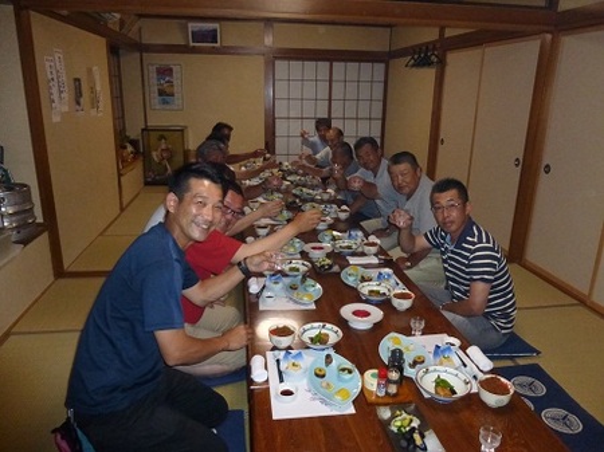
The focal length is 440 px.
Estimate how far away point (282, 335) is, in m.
1.758
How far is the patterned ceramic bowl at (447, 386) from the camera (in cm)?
153.7
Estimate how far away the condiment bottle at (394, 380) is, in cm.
146.3
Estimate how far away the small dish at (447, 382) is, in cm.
153.7
